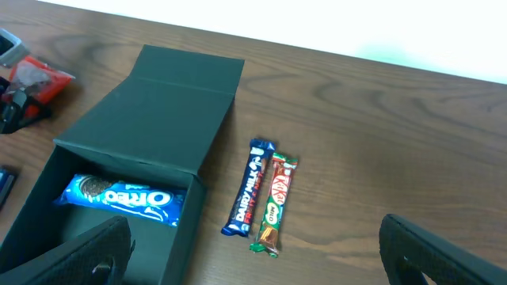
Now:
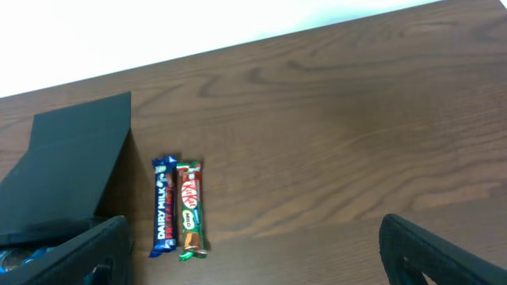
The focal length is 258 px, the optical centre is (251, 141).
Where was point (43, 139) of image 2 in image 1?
[146, 72]
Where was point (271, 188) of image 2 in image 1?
[359, 216]
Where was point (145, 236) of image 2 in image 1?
[219, 209]
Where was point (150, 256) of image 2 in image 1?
[221, 232]
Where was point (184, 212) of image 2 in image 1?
[270, 205]
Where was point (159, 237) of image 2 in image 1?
[238, 218]
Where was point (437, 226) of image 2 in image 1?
out of view
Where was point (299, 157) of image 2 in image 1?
[397, 198]
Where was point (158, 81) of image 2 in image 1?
[275, 62]
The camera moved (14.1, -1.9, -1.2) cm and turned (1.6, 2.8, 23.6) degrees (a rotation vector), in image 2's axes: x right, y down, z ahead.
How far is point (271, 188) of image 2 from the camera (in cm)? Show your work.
Same point in image 1: (359, 216)
Lens distortion: small
With the camera's turn undone = (359, 216) rotated by (-1.6, -2.8, -23.6) degrees = (367, 176)
Shift in x = 367 - 271 = 96 px
Pixels from centre = 367 - 251 = 116 px
Depth = (focal length × move right - pixels from centre × move ahead) / shift = (258 × 14.1 - 116 × (-1.2)) / 96 = (3637.8 - (-139.2)) / 96 = 3777 / 96 = 39.3 cm
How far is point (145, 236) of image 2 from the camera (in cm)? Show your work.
Same point in image 1: (219, 209)
Lens distortion: small
With the camera's turn undone = (219, 209) rotated by (-1.6, -2.8, -23.6) degrees = (238, 227)
Shift in x = 238 - 145 = 93 px
Pixels from centre = 238 - 251 = -13 px
Depth = (focal length × move right - pixels from centre × move ahead) / shift = (258 × 14.1 - (-13) × (-1.2)) / 93 = (3637.8 - 15.6) / 93 = 3622.2 / 93 = 38.9 cm
